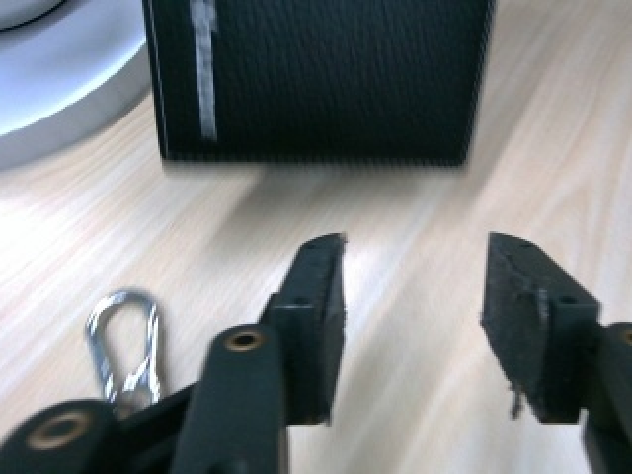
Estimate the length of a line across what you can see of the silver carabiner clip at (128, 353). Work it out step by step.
Actual span ≈ 1.9 cm
Opposite edges: (94, 355), (157, 353)
Span in pixels = √((157 − 94)² + (355 − 353)²) = 63 px
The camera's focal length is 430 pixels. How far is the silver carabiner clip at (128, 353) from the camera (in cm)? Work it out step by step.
Distance from the camera = focal length × actual span / span in pixels = 430 × 1.9 / 63 = 13.0 cm
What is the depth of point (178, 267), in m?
0.151
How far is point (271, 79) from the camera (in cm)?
13.0
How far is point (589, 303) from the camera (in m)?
0.072
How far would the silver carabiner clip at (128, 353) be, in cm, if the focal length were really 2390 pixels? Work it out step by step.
Distance from the camera = focal length × actual span / span in pixels = 2390 × 1.9 / 63 = 72.1 cm
